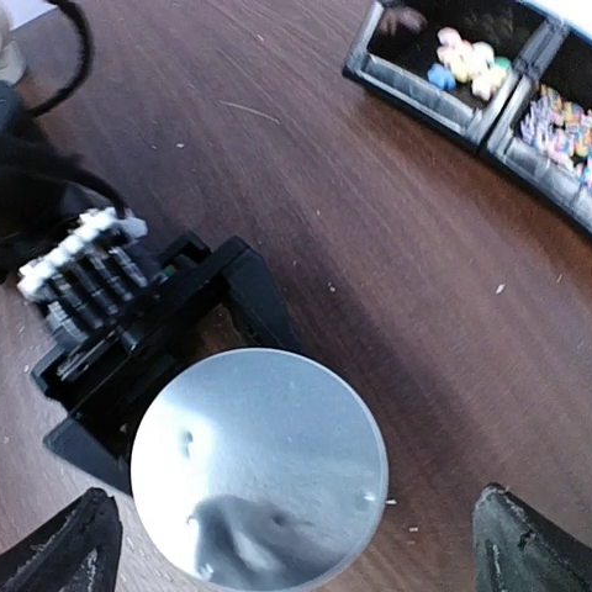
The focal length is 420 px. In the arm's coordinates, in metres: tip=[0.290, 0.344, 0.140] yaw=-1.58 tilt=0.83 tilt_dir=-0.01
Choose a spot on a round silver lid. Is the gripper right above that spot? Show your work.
Round silver lid: at (262, 471)
Going straight down, the gripper lands at: (295, 506)
Gap right in the image ≈ -0.011 m
Gap up in the image ≈ 0.012 m
Image right, in the arm's axes = (cos(yaw), sin(yaw)) = (cos(-1.58), sin(-1.58)) = (-0.009, -1.000)
Image up, in the arm's axes = (-sin(yaw), cos(yaw)) = (1.000, -0.009)
Move = gap right × image right + gap up × image up = -0.011 × (-0.009, -1.000) + 0.012 × (1.000, -0.009) = (0.012, 0.011) m
Goal = tip + move = (0.290, 0.344) + (0.012, 0.011) = (0.302, 0.355) m
Length of the move = √(0.012² + 0.011²) = 0.016 m
Lined up (within 0.02 m)? 0.016 < 0.02, so yes
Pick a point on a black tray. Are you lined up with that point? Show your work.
Black tray: at (412, 56)
Going straight down, the gripper lands at: (295, 506)
Gap right in the image ≈ 0.115 m
Gap up in the image ≈ 0.349 m
Image right, in the arm's axes = (cos(yaw), sin(yaw)) = (cos(-1.58), sin(-1.58)) = (-0.009, -1.000)
Image up, in the arm's axes = (-sin(yaw), cos(yaw)) = (1.000, -0.009)
Move = gap right × image right + gap up × image up = 0.115 × (-0.009, -1.000) + 0.349 × (1.000, -0.009) = (0.348, -0.118) m
Goal = tip + move = (0.290, 0.344) + (0.348, -0.118) = (0.638, 0.226) m
Length of the move = √(0.348² + (-0.118)²) = 0.367 m
Lined up (within 0.02 m)? 0.367 ≥ 0.02, so no
